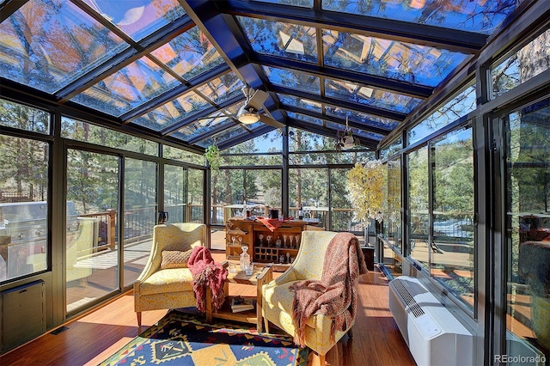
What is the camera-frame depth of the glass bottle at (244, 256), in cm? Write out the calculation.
Opposite edges: (245, 245), (245, 271)
Actual span parallel to the image plane ≈ 34.2 cm
Span in pixels = 271 - 245 = 26 px
Focal length ≈ 240 px
Distance = focal length × actual span / span in pixels = 240 × 34.2 / 26 = 315.7 cm
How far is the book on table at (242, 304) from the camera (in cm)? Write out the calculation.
Opposite edges: (230, 306), (254, 306)
Actual span parallel to the image plane ≈ 29.0 cm
Span in pixels = 254 - 230 = 24 px
Distance = focal length × actual span / span in pixels = 240 × 29.0 / 24 = 290.0 cm
